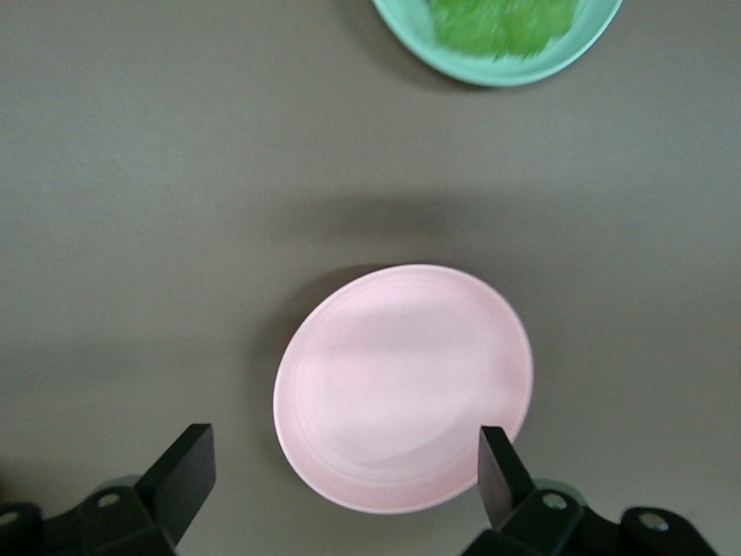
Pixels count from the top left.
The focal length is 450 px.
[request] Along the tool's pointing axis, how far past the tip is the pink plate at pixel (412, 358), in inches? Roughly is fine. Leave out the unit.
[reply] 7
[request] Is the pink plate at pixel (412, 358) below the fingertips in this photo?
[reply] no
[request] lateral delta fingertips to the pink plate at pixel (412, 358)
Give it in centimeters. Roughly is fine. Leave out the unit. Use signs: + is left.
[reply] -4
